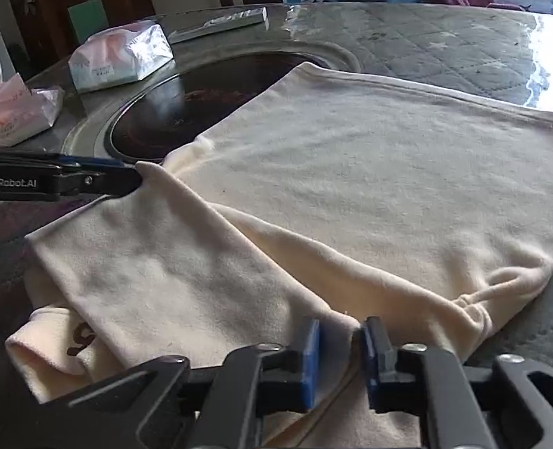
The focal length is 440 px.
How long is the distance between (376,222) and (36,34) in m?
4.62

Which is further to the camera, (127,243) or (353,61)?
(353,61)

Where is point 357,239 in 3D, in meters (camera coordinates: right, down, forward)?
(0.041, 0.008, 0.225)

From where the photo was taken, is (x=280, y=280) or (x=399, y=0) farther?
(x=399, y=0)

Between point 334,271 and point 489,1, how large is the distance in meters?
1.49

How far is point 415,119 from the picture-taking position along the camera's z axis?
0.30 m

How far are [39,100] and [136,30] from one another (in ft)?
0.50

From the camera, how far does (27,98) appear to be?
0.47 meters

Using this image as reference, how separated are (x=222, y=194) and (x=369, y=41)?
294 millimetres

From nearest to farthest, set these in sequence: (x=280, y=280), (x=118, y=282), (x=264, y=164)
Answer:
(x=280, y=280) → (x=118, y=282) → (x=264, y=164)

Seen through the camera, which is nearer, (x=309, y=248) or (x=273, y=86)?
(x=309, y=248)

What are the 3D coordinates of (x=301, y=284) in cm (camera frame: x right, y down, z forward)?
(1.0, 2.4, 17.5)

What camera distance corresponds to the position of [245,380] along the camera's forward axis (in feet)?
0.27

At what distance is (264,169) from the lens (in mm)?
297

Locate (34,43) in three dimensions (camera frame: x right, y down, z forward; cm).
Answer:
(-251.4, -178.3, 374.4)

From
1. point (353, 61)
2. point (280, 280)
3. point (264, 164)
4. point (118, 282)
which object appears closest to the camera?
point (280, 280)

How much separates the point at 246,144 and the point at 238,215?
105 millimetres

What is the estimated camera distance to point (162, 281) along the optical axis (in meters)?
0.20

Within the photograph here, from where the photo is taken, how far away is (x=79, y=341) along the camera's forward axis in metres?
0.19

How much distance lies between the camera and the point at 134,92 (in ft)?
1.65

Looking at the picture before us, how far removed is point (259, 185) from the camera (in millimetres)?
282

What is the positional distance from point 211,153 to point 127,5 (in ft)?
6.84

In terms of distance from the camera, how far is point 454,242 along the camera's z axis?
20.4 cm
